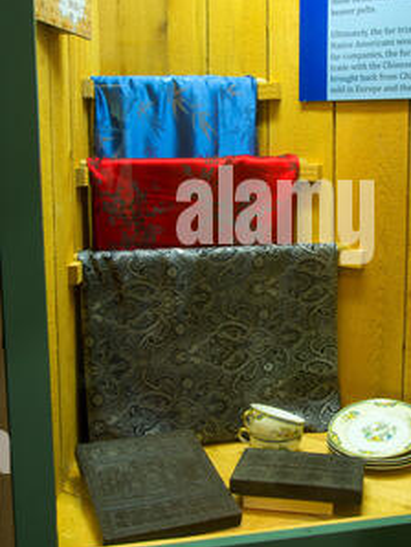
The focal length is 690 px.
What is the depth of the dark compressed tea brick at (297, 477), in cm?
124.1
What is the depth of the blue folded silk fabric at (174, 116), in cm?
156.0
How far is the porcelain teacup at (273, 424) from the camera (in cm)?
142.4
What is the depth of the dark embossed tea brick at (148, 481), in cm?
126.0
